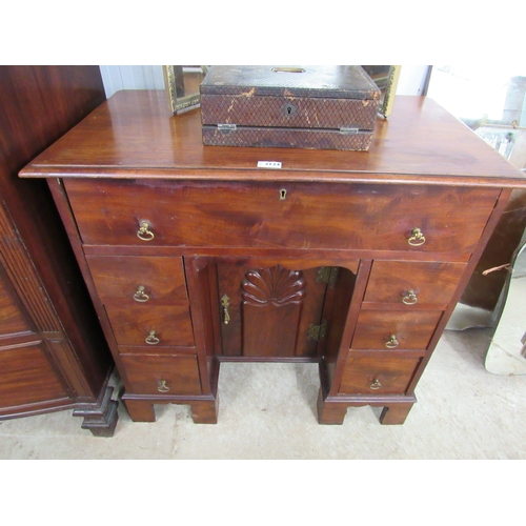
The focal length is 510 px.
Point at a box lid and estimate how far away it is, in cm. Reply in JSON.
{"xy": [290, 82], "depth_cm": 89.5}
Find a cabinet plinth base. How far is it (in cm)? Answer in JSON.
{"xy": [342, 403], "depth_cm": 123.0}
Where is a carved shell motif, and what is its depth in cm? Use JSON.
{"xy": [272, 286], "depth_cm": 123.7}
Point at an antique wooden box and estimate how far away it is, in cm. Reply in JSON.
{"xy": [289, 107], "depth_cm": 88.5}
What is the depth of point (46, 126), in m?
0.966
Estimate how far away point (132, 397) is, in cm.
122.5
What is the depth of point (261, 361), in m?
1.410
